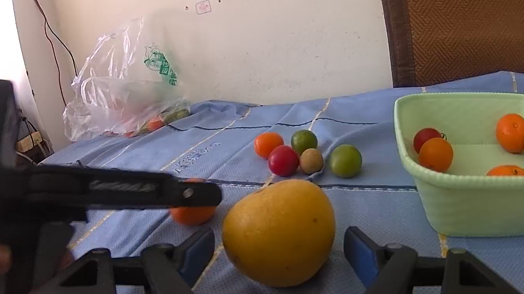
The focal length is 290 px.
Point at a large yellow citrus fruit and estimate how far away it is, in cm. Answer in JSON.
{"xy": [279, 231], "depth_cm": 12.2}
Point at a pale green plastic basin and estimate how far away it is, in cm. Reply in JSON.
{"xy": [492, 202], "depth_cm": 12.4}
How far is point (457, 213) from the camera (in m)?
0.141
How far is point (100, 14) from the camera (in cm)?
57.3
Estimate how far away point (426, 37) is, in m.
0.353
